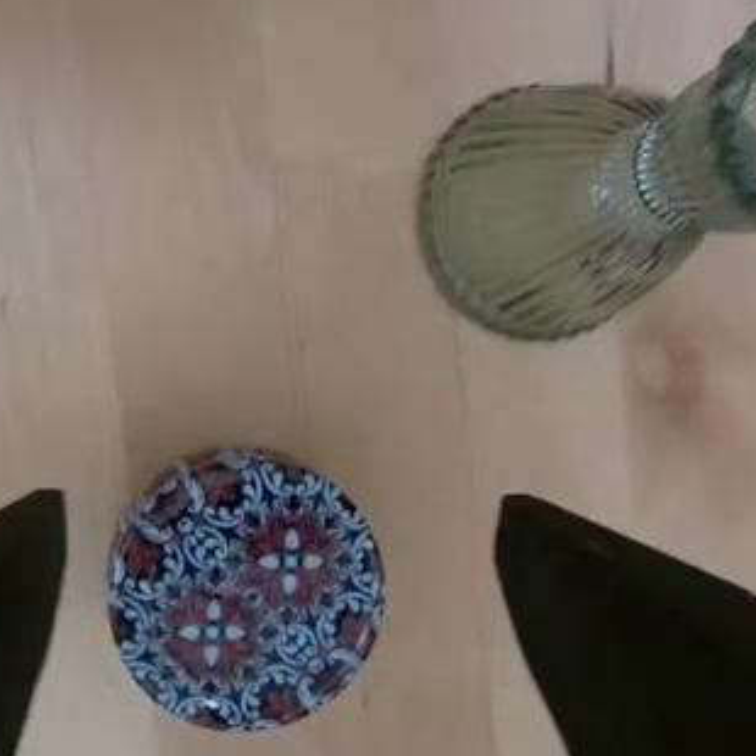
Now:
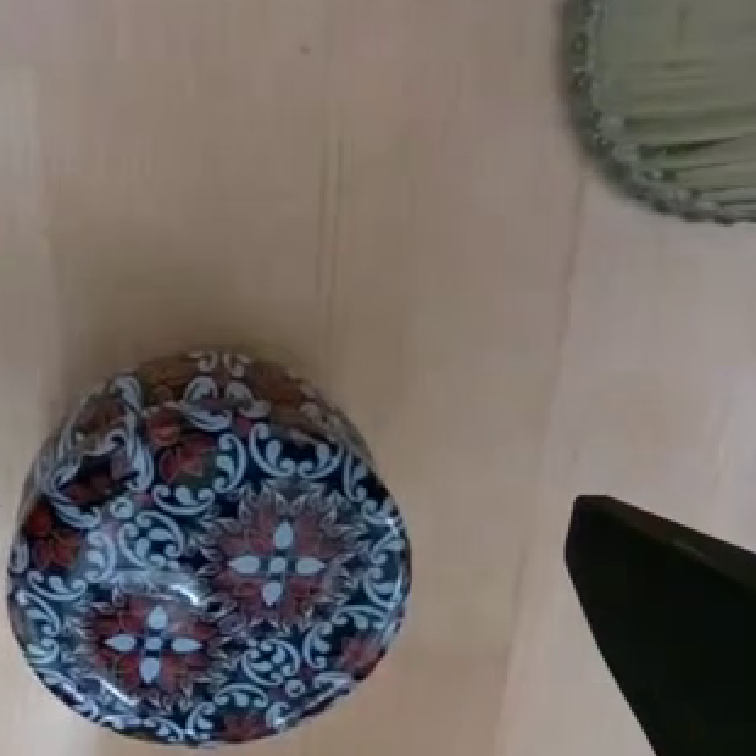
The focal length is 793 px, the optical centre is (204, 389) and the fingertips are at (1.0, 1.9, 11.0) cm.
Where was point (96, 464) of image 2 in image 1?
[166, 498]
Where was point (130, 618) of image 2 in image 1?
[195, 611]
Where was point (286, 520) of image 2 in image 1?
[292, 527]
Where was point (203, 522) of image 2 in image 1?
[239, 532]
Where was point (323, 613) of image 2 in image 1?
[327, 600]
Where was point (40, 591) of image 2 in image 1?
[133, 594]
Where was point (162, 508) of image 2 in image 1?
[211, 523]
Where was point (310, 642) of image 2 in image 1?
[322, 626]
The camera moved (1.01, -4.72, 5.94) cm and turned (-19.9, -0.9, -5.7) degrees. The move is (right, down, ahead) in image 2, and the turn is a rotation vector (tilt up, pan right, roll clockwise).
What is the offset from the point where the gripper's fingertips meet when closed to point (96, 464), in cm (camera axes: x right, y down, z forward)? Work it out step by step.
Match in image 1: (166, 498)
Lens distortion: small
Corrected for the turn = (166, 498) rotated by (19.9, 0.9, 5.7) degrees = (181, 216)
Disparity in y = 216 - 464 = -248 px
Pixels from centre = 216 - 389 = -173 px
Depth = (focal length × move down - pixels from centre × move ahead) / disparity = (793 × (-4.72) - (-173) × 5.94) / (-248) = (-3742.96 - (-1027.62)) / (-248) = -2715.34 / (-248) = 10.9 cm
Right of the camera = (x - centre x) × depth / focal length = (96 - 204) × 10.9 / 793 = -1.5 cm
Down from the camera = (y - centre y) × depth / focal length = (464 - 389) × 10.9 / 793 = 1.0 cm
From the fingertips = (right, down, depth) - fingertips = (-1.5, 1.0, 10.9) - (1.0, 1.9, 11.0) = (-2.5, -0.9, -0.1) cm
Would closing now pinch that exact spot? maybe
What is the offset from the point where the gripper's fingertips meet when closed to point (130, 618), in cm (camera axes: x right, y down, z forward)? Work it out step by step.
Match in image 1: (195, 611)
Lens distortion: small
Corrected for the turn = (195, 611) rotated by (19.9, 0.9, 5.7) degrees = (200, 329)
Disparity in y = 329 - 618 = -289 px
Pixels from centre = 329 - 389 = -60 px
Depth = (focal length × move down - pixels from centre × move ahead) / disparity = (793 × (-4.72) - (-60) × 5.94) / (-289) = (-3742.96 - (-356.4)) / (-289) = -3386.56 / (-289) = 11.7 cm
Right of the camera = (x - centre x) × depth / focal length = (130 - 204) × 11.7 / 793 = -1.1 cm
Down from the camera = (y - centre y) × depth / focal length = (618 - 389) × 11.7 / 793 = 3.4 cm
From the fingertips = (right, down, depth) - fingertips = (-1.1, 3.4, 11.7) - (1.0, 1.9, 11.0) = (-2.1, 1.5, 0.7) cm
Would closing now pinch that exact spot? maybe
